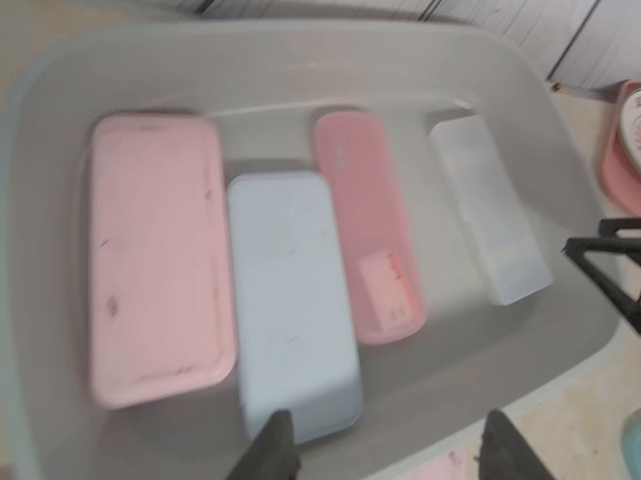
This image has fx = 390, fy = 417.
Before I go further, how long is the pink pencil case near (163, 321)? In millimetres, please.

~206 millimetres

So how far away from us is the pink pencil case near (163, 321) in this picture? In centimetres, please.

~27.3 centimetres

